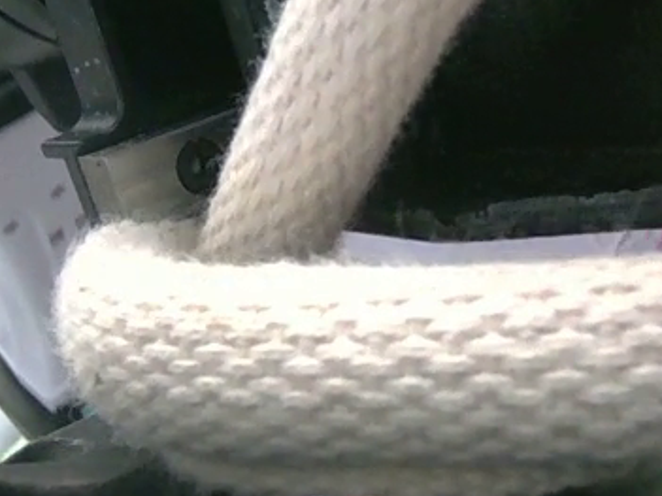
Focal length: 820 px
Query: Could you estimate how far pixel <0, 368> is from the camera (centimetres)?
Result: Around 38.6 cm.
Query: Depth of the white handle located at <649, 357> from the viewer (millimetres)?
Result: Around 50 mm.
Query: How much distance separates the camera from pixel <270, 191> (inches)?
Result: Around 2.6 in.
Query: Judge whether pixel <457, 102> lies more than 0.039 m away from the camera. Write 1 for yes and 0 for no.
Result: 1
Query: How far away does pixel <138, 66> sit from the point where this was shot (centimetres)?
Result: Around 8.9 cm.
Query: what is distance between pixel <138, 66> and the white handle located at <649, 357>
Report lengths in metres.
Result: Around 0.062 m.
